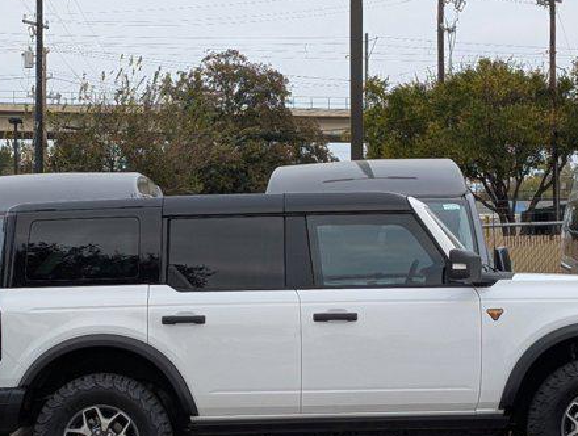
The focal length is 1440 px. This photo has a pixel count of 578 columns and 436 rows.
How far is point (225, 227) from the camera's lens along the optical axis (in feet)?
30.4

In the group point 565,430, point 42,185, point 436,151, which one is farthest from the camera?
point 436,151

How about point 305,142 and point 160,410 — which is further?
point 305,142

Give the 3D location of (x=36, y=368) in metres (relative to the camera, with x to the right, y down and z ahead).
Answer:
(-1.58, 0.94, 9.00)

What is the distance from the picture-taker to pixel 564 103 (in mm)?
49837

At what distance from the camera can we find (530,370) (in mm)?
9216

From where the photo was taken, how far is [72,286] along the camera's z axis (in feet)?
30.1

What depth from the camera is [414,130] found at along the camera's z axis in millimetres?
53595

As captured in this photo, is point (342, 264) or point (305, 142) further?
point (305, 142)

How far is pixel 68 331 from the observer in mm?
9000

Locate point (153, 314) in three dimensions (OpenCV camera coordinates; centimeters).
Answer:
(-85, 61, 905)

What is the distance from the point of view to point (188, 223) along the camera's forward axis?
9260 mm

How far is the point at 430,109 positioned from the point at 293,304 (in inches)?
1711

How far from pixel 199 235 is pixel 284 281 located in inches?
25.0

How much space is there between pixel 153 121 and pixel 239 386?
3345 centimetres

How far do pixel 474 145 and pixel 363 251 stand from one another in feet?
129

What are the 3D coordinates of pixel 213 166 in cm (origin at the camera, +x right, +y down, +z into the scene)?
(-352, -242, 6728)

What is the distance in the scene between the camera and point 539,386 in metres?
9.21

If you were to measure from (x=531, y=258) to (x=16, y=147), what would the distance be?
31199 millimetres

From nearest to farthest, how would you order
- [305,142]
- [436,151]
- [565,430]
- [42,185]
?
[565,430] → [42,185] → [436,151] → [305,142]

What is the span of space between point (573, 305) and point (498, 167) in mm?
40274

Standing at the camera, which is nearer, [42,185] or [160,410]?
[160,410]

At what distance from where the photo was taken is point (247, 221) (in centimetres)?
924
